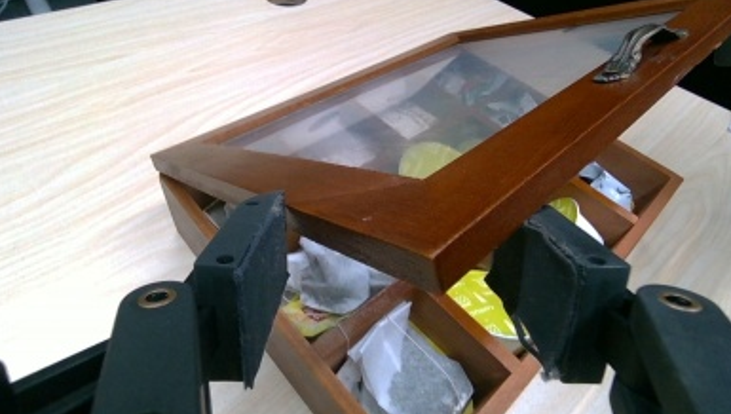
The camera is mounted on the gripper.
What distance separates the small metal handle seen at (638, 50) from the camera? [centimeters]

14.8 centimeters

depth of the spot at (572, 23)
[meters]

0.267 meters

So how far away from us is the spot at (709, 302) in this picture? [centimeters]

6.4 centimeters

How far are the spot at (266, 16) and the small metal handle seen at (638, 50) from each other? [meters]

0.401 meters

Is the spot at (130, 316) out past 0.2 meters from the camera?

nope

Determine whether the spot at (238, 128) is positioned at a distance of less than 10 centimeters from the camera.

nope

